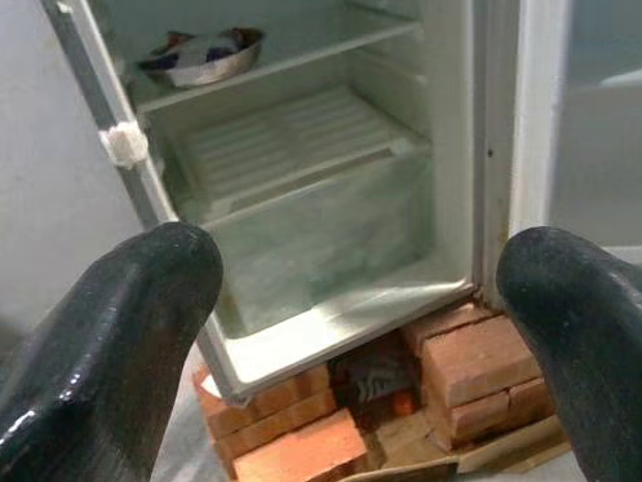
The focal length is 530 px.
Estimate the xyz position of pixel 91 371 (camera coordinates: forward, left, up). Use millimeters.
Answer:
(61, 26, -15)

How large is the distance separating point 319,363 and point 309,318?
0.237 feet

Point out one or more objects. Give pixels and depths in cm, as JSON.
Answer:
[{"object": "bowl", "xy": [202, 53], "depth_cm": 61.1}]

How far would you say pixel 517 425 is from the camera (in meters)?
0.860

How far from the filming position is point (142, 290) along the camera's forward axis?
0.240 ft

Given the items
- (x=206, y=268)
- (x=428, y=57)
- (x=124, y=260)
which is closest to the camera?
(x=124, y=260)

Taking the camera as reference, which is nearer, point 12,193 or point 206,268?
point 206,268

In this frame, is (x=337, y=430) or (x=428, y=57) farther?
(x=337, y=430)

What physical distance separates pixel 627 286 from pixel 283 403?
837 mm

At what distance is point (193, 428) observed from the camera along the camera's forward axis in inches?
40.01

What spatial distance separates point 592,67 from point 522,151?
0.449ft

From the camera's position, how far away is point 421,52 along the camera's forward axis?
70.8 centimetres

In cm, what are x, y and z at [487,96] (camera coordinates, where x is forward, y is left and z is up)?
(62.3, -19.9, 17.3)

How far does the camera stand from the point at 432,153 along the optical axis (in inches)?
30.97

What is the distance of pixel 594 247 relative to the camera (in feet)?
0.286

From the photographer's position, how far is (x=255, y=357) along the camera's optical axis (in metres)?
0.809

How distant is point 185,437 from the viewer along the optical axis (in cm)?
100.5

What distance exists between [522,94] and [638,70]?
0.116 m
